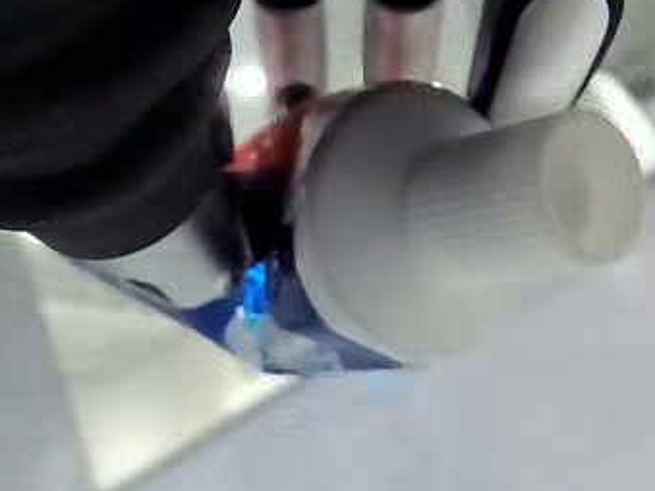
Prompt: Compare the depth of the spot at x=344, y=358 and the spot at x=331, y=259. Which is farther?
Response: The spot at x=344, y=358

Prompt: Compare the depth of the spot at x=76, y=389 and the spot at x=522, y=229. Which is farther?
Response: The spot at x=76, y=389

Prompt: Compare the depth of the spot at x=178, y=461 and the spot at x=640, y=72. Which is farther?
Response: The spot at x=178, y=461

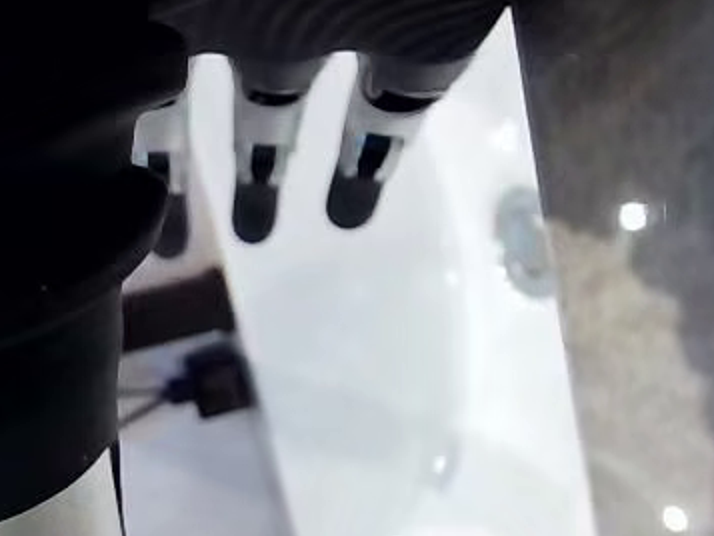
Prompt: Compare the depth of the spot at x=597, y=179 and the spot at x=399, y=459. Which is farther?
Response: The spot at x=399, y=459

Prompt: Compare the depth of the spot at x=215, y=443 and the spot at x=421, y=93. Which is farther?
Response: The spot at x=215, y=443

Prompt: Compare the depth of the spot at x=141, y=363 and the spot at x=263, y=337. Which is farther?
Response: The spot at x=141, y=363

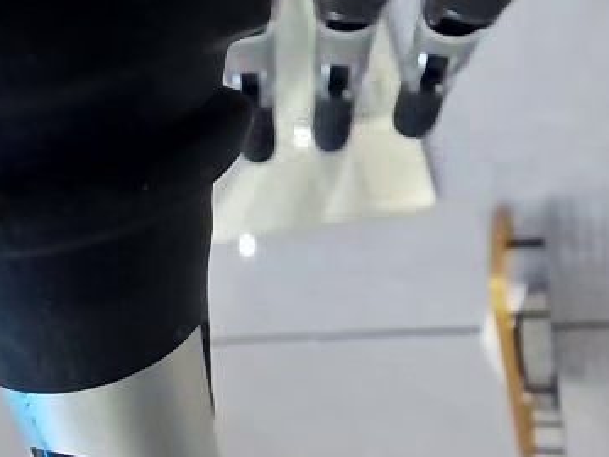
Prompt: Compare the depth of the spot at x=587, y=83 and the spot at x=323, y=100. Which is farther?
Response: The spot at x=587, y=83

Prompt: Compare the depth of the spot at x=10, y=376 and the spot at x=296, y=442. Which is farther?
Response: The spot at x=296, y=442

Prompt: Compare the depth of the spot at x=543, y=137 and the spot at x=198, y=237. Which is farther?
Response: The spot at x=543, y=137

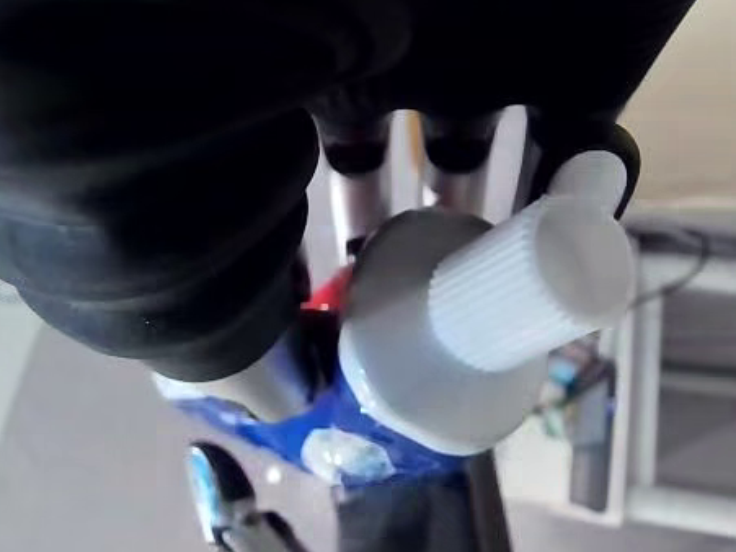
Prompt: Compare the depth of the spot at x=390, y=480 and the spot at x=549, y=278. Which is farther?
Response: The spot at x=390, y=480

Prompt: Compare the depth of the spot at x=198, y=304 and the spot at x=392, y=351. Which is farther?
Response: The spot at x=392, y=351

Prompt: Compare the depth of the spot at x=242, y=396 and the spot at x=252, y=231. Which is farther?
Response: The spot at x=242, y=396

